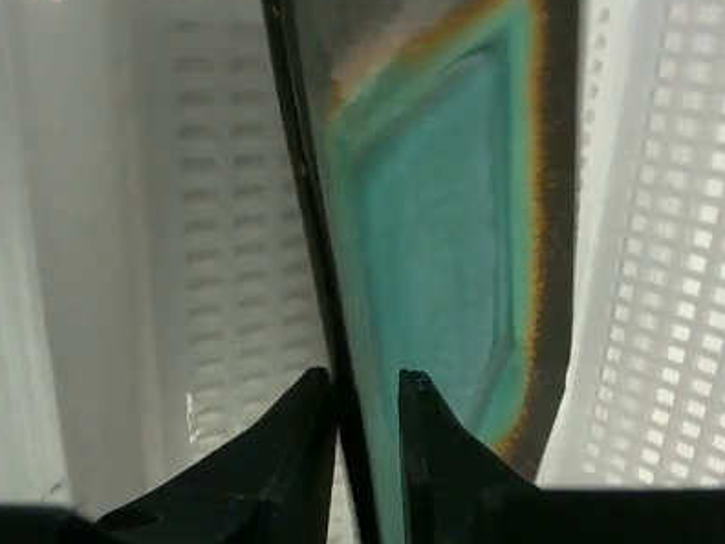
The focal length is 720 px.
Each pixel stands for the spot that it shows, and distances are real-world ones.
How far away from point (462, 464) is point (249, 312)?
162mm

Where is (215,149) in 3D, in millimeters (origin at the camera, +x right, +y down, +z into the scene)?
(-45, -37, 222)

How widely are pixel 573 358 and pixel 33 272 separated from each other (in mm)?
229

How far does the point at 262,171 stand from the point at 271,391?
0.080 m

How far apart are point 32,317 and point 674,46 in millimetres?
238

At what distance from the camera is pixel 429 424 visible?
10.9 centimetres

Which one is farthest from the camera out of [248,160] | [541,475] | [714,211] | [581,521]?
[541,475]

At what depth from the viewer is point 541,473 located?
0.344 metres

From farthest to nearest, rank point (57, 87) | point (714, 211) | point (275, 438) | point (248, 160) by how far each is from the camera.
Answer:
point (714, 211)
point (248, 160)
point (57, 87)
point (275, 438)

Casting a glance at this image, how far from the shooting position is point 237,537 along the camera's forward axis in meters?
0.061

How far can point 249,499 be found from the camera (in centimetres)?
8.1

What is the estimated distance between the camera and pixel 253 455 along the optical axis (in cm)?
9.6

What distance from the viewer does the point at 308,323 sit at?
0.258m

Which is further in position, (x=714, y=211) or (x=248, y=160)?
(x=714, y=211)

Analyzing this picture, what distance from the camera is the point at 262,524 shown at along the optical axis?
70 mm

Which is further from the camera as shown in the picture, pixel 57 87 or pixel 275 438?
pixel 57 87

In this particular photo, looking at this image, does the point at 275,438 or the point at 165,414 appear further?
the point at 165,414

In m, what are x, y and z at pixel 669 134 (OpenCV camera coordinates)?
(0.117, -0.053, 0.270)

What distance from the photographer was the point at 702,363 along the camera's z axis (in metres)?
0.282

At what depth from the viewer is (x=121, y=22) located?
7.86 inches

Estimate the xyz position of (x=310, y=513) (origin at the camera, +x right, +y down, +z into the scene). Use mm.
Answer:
(-7, 33, 97)

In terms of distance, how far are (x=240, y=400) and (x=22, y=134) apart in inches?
4.36

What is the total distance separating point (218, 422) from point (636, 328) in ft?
0.580
